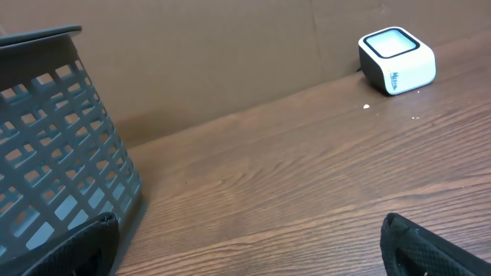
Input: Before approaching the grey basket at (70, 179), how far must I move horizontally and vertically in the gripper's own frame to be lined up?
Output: 19.2 cm left and 8.6 cm down.
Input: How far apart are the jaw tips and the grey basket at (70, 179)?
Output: 25.9 cm.
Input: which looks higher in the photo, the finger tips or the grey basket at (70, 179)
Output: The grey basket at (70, 179).
